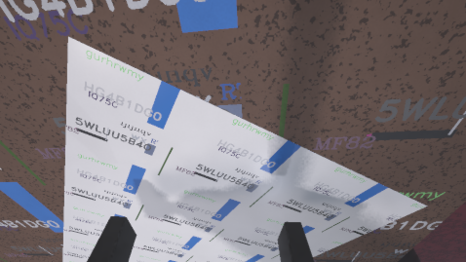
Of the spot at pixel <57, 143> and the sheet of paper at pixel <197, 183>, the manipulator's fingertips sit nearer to the sheet of paper.
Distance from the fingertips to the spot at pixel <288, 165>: 2 in.
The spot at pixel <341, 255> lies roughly 6 in from the fingertips.
